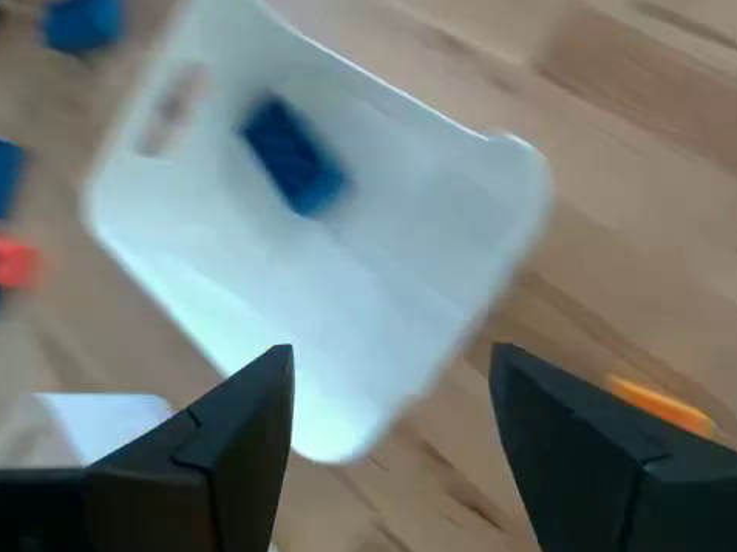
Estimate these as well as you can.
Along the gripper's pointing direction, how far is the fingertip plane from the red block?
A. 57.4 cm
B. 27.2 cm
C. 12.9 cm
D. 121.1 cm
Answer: B
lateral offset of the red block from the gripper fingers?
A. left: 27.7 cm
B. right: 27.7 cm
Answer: A
